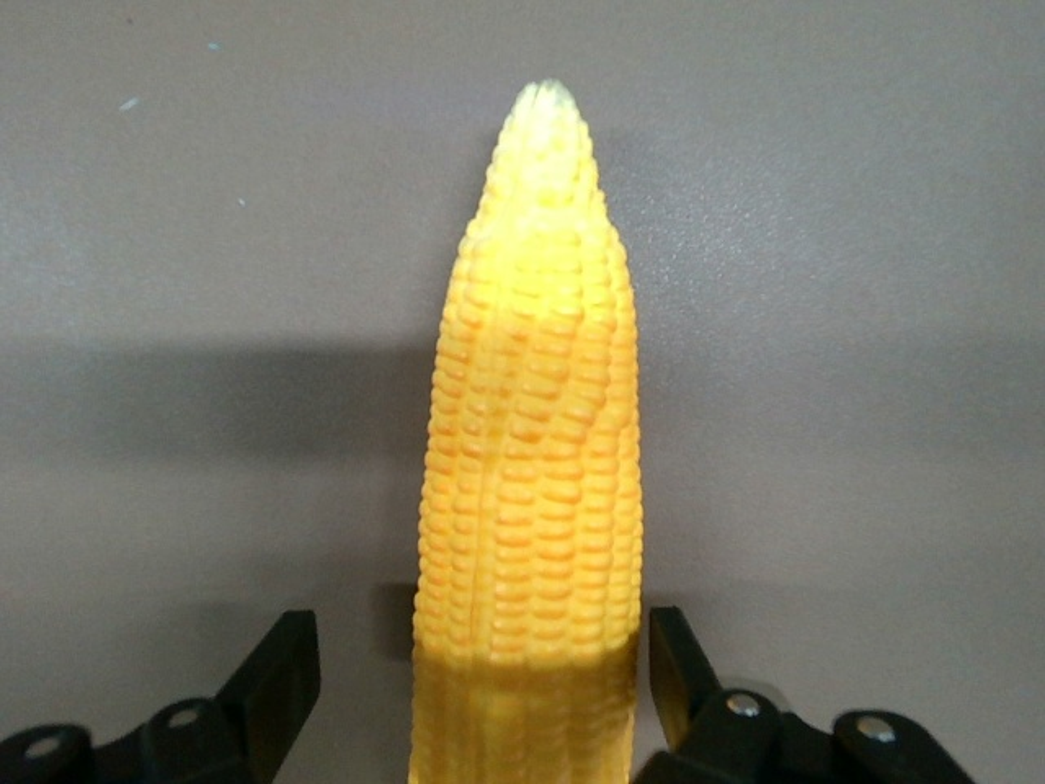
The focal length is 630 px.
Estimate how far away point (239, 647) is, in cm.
16.4
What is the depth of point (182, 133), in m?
0.150
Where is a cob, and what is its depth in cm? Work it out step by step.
Location: (531, 492)
Edges: (429, 430), (639, 438)
Span in pixels = sqrt((639 - 429)^2 + (438 - 430)^2) = 210 px
Real span: about 4.3 cm
Distance = focal length * real span / span in pixels = 630 * 4.3 / 210 = 12.9 cm
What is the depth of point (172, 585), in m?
0.162
